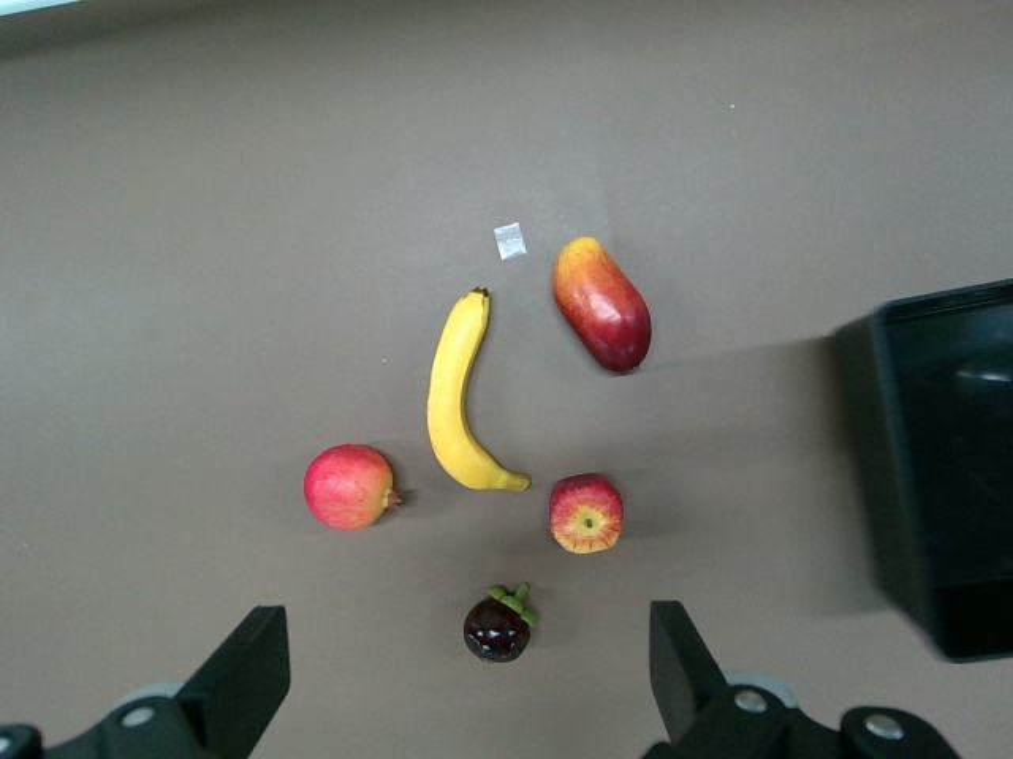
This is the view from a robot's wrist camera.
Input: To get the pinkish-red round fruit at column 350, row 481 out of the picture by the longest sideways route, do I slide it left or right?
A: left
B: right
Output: B
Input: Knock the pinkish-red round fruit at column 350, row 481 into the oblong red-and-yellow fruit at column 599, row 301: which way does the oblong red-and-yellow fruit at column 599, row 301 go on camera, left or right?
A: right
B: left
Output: A
